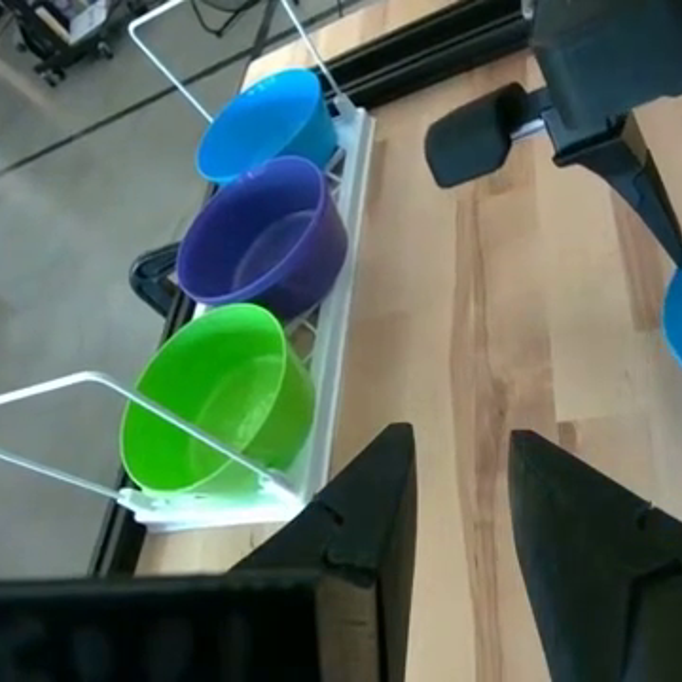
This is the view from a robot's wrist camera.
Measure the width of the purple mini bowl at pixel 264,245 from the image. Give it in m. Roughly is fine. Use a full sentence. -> The estimated width of the purple mini bowl at pixel 264,245 is 0.11 metres.
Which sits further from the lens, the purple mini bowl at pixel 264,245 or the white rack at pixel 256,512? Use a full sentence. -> Ranking the white rack at pixel 256,512 and the purple mini bowl at pixel 264,245 by depth, the farther comes out as the purple mini bowl.
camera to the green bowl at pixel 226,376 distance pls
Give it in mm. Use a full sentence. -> The green bowl at pixel 226,376 is at a depth of 407 millimetres.
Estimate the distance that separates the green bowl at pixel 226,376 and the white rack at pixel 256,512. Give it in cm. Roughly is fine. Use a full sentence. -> The estimated distance from the white rack at pixel 256,512 to the green bowl at pixel 226,376 is 10 centimetres.
